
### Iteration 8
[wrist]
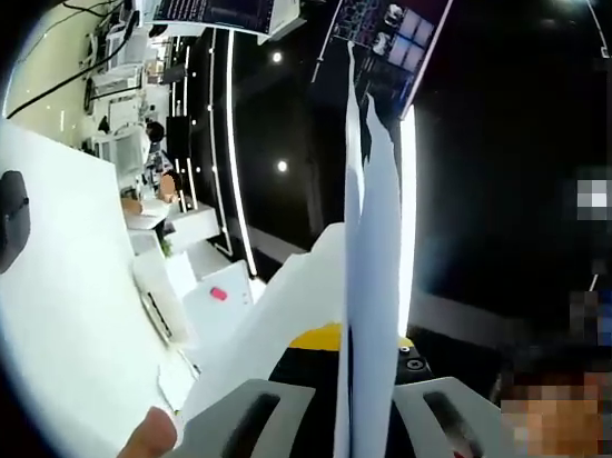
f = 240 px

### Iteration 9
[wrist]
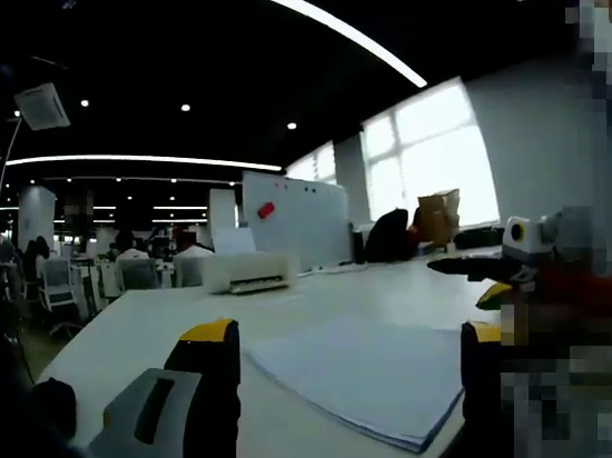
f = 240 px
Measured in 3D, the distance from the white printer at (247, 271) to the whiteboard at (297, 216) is 2.2 ft.
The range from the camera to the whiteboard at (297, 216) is 5.1 ft.
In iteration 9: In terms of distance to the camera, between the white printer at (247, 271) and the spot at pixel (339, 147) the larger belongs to the spot at pixel (339, 147).
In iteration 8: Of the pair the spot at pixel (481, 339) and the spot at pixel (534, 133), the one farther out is the spot at pixel (481, 339).
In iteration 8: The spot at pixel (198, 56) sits 15.5 ft from the camera.
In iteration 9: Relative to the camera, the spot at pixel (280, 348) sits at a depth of 1.1 ft.
